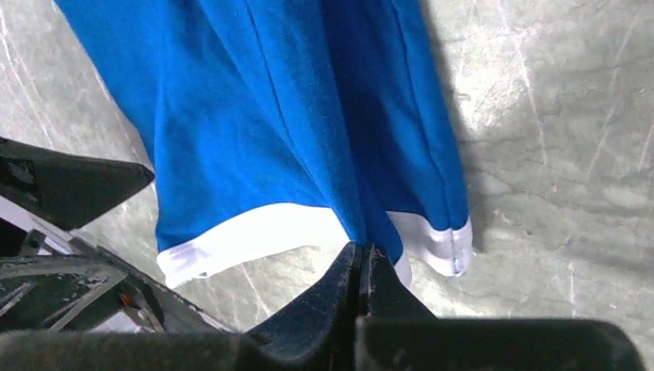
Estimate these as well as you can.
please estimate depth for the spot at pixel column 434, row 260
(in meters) 0.153
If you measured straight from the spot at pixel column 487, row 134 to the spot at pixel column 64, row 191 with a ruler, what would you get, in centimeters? 25.1
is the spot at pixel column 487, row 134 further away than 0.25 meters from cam Nope
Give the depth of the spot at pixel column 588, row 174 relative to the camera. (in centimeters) 11.1
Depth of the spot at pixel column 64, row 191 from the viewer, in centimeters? 28.4
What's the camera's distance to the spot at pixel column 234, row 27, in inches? 6.3
